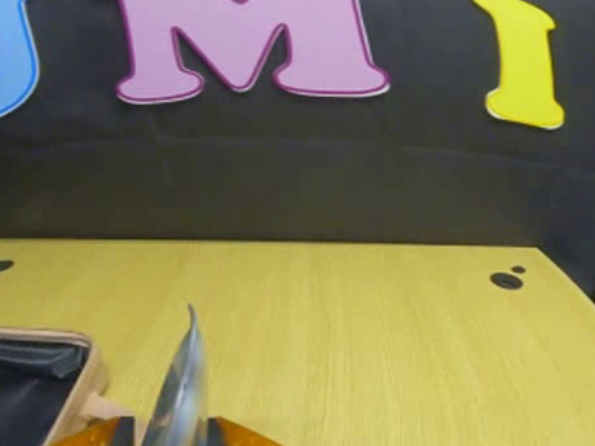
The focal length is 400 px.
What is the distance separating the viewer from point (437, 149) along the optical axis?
60.7cm

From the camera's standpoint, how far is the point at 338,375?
38.7 centimetres

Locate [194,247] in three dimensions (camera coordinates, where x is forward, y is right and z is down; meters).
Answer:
(0.649, -0.175, 0.047)

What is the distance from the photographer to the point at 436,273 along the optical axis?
0.621m

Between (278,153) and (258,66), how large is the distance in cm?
15.7

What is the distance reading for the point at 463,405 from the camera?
34.9 centimetres

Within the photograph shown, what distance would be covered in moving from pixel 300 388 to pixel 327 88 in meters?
0.451

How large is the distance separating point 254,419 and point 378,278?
333mm

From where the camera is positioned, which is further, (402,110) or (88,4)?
(402,110)

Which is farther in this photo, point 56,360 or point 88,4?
point 88,4

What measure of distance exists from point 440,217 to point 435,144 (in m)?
0.156

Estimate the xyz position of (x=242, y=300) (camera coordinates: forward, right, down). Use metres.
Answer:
(0.510, -0.072, 0.117)

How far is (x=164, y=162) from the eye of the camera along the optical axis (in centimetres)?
59.1

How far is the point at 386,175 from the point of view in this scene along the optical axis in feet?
2.068

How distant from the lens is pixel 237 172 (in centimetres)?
61.2

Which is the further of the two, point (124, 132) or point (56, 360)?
point (124, 132)

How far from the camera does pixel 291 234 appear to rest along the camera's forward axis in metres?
0.687
